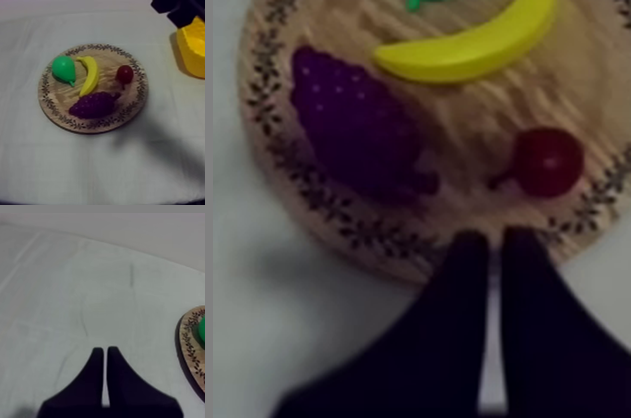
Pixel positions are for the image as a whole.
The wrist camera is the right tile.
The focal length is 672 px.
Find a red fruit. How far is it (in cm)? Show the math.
Location: (549, 161)
Opposite edges: (511, 156), (584, 169)
Span in the image = sqrt((584 - 511)^2 + (169 - 156)^2) = 74 px
Real span: about 4.8 cm
Distance = focal length * real span / span in the image = 672 * 4.8 / 74 = 43.6 cm
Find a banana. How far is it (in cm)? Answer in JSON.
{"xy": [466, 35], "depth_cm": 44.1}
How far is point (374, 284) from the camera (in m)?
0.427
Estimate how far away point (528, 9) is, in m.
0.457
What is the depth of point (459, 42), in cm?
43.9
